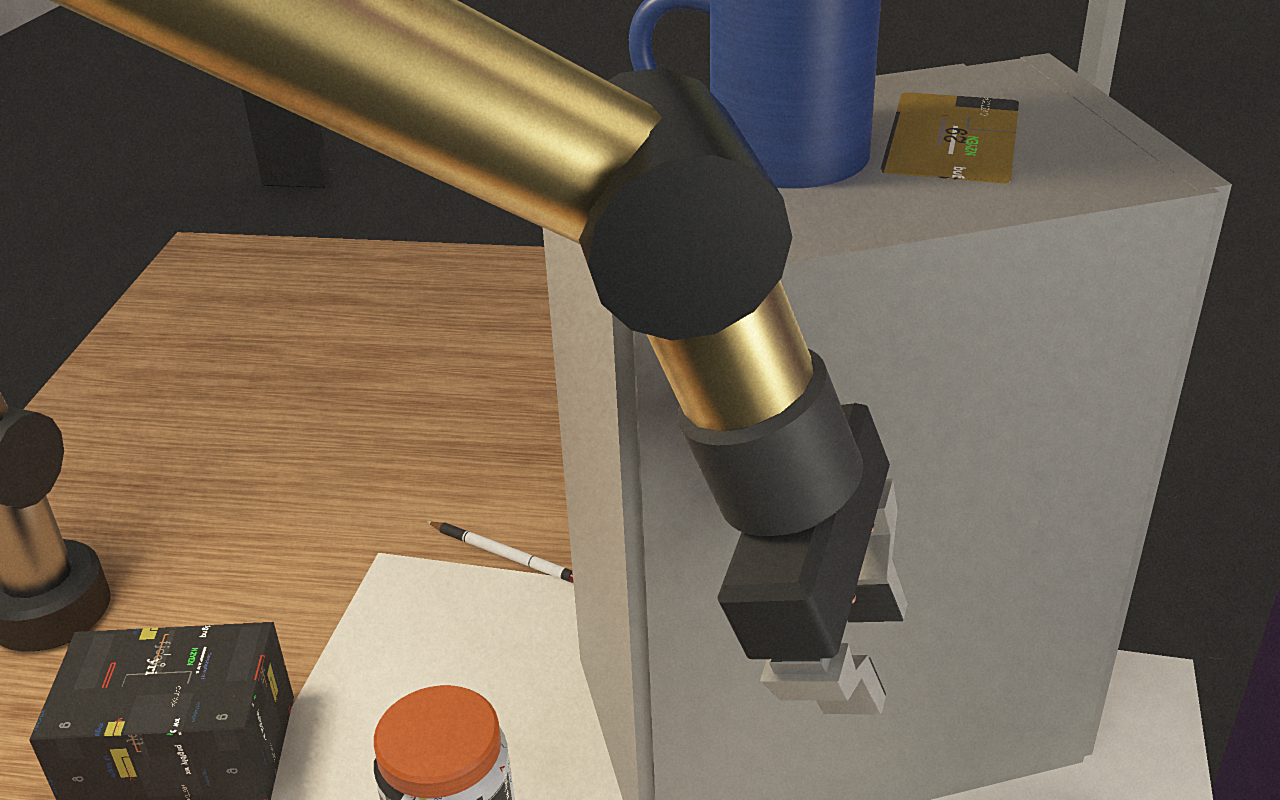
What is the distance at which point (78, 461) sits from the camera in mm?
1011

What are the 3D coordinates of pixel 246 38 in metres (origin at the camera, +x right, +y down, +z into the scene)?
(-0.092, -0.084, 0.314)

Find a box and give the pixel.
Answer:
(166, 714)

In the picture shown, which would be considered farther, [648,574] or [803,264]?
[648,574]

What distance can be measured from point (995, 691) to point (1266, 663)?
862 mm

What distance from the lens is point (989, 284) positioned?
54.3 centimetres

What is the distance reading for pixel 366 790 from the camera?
0.753 m

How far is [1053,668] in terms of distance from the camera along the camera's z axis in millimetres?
697

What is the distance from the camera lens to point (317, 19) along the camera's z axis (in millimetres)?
316

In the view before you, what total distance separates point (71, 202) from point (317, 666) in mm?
2468

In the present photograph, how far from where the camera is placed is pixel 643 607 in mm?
601

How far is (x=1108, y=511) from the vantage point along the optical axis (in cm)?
63.9

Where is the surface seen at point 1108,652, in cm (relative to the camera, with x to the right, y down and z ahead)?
(24.4, 13.2, 70.1)

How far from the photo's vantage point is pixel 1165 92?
128.11 inches

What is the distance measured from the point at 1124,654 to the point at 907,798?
0.184 meters

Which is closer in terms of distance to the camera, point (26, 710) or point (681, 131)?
point (681, 131)

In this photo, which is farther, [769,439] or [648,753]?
[648,753]

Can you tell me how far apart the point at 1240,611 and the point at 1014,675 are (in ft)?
4.324

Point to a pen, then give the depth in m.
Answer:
(504, 551), 0.902 m
